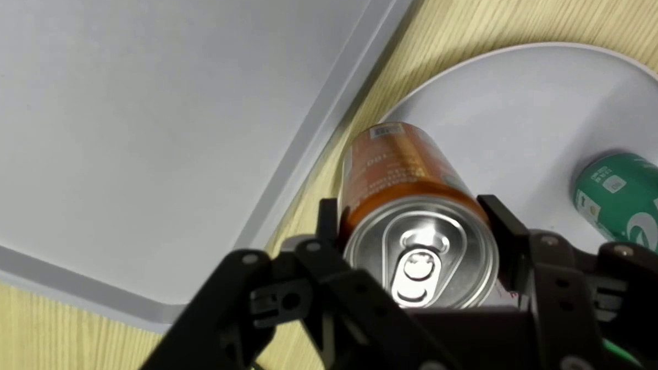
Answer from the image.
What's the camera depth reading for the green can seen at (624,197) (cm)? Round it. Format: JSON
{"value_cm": 25}
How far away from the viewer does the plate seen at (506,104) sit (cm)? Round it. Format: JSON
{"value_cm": 27}
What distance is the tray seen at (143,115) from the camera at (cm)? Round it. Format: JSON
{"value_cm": 27}
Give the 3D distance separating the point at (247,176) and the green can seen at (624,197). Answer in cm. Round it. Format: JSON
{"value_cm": 25}
